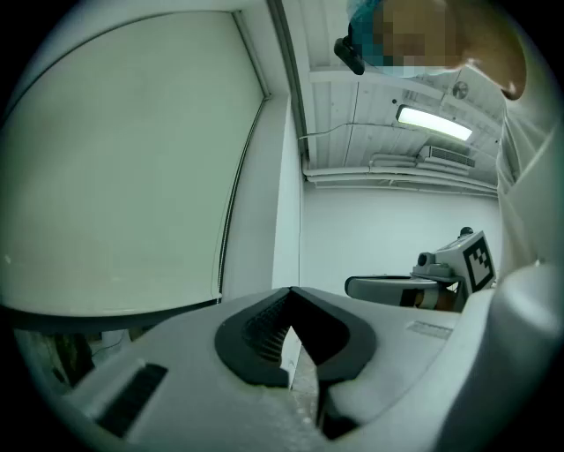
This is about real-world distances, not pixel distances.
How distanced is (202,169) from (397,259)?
7.853 feet

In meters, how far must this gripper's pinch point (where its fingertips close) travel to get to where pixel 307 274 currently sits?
1.893

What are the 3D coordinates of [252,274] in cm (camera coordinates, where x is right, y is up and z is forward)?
(-13.0, -20.3, 50.7)

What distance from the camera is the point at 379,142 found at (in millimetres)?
1474

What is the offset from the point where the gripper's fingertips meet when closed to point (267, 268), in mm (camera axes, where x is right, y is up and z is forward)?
(-75, -119, 389)

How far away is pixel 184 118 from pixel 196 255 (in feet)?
1.461

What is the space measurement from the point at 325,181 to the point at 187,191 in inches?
81.09

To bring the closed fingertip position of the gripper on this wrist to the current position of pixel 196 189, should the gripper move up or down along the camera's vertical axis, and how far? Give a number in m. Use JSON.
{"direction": "up", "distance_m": 0.169}

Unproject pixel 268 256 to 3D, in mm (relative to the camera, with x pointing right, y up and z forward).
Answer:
(-65, -126, 513)

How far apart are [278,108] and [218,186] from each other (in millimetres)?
820

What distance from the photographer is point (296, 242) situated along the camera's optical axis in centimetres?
109.1

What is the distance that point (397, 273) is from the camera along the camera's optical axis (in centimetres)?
152.4

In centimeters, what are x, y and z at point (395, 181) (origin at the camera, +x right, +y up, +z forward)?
(186.0, 72.8, 180.2)

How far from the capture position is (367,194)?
1.964 m

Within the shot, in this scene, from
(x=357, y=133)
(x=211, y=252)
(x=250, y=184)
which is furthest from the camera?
(x=357, y=133)

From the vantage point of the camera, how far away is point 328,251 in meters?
1.879

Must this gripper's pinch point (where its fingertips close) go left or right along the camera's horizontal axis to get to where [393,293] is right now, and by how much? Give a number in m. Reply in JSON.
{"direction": "right", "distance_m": 0.100}

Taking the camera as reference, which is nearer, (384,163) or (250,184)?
(250,184)

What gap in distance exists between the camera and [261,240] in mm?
541

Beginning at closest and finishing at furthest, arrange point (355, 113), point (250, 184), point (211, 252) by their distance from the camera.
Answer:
1. point (211, 252)
2. point (250, 184)
3. point (355, 113)

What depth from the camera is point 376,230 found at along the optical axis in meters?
1.785

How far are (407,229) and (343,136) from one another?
1.709 m

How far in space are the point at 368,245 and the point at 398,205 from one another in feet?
2.956

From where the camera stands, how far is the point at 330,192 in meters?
2.125

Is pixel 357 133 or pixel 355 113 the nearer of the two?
pixel 355 113

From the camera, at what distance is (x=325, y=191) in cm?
214.9

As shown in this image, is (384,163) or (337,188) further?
(337,188)
